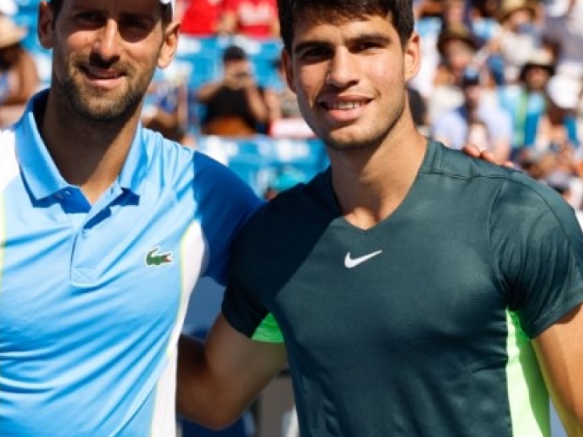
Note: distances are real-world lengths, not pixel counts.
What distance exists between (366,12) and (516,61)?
9.34 metres

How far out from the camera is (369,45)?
10.6ft

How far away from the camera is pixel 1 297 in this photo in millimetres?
3280

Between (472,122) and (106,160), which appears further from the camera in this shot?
(472,122)

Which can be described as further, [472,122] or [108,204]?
[472,122]

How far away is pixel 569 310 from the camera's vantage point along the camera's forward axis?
3.13 metres

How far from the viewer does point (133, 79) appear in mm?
3316

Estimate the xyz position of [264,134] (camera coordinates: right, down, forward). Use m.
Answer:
(-0.18, -0.56, 11.12)

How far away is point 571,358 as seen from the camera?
315 cm

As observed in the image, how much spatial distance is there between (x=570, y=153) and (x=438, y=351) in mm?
7332

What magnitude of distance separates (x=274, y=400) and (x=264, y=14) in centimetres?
627

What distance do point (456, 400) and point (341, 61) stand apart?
688 mm

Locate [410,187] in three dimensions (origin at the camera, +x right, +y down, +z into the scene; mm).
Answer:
(235, -60, 3280)

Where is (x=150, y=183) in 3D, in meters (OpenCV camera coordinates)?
(-0.30, -0.07, 3.50)

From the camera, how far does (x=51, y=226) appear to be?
10.9 feet

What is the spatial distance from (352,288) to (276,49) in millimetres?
9346

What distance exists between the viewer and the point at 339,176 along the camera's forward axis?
3332 mm

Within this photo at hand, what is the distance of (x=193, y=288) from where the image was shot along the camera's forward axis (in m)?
3.60

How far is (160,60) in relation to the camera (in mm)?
3427

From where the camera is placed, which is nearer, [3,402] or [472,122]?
[3,402]

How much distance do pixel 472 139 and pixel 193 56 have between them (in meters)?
2.63
